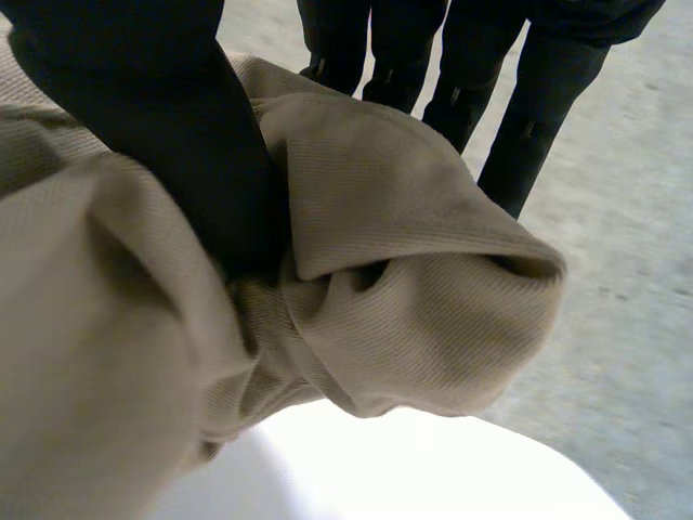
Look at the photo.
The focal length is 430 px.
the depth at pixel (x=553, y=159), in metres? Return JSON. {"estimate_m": 0.531}
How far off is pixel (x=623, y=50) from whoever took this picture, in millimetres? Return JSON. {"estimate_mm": 521}
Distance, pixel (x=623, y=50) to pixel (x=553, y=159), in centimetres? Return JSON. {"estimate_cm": 15.6}
